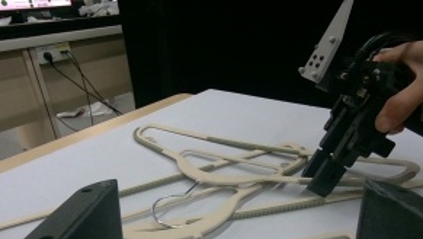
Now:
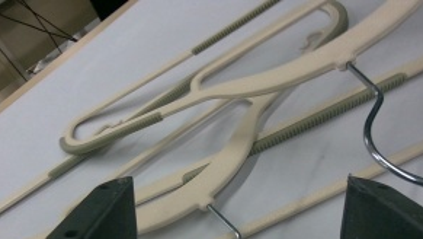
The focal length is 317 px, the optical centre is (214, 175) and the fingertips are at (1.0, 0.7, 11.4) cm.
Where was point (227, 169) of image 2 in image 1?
[213, 223]
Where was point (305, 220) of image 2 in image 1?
out of view
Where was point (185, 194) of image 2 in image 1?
[185, 230]
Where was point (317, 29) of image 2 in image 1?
[288, 162]
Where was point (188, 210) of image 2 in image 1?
[185, 238]
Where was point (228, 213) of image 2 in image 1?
out of view
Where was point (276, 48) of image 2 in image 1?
[259, 165]
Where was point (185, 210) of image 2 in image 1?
[183, 237]
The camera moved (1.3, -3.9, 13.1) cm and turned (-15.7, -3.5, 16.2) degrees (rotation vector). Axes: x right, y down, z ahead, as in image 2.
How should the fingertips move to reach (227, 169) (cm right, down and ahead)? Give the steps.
Same point in image 1: (213, 223)
Lens distortion: small
Corrected for the turn = (213, 223) rotated by (15.7, 3.5, -16.2) degrees = (233, 132)
Shift in y = 132 - 169 = -37 px
Pixels from centre = 132 - 175 = -43 px
Depth = (focal length * move down - pixels from centre * move ahead) / shift = (317 * (-3.9) - (-43) * 13.1) / (-37) = (-1236.3 - (-563.3)) / (-37) = -673 / (-37) = 18.2 cm
Right of the camera = (x - centre x) * depth / focal length = (227 - 214) * 18.2 / 317 = 0.7 cm
Down from the camera = (y - centre y) * depth / focal length = (169 - 175) * 18.2 / 317 = -0.3 cm
Offset = (right, down, depth) - fingertips = (0.7, -0.3, 18.2) - (1.0, 0.7, 11.4) = (-0.3, -1.0, 6.8) cm
Between the fingers? no
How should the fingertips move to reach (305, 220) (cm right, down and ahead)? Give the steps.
Same point in image 1: out of view, so can't triangulate
Estimated depth ~ 15.4 cm
Right of the camera = (x - centre x) * depth / focal length = (305 - 214) * 15.4 / 317 = 4.4 cm
Down from the camera = (y - centre y) * depth / focal length = (220 - 175) * 15.4 / 317 = 2.2 cm
Offset = (right, down, depth) - fingertips = (4.4, 2.2, 15.4) - (1.0, 0.7, 11.4) = (3.4, 1.5, 4.0) cm
Between the fingers? no
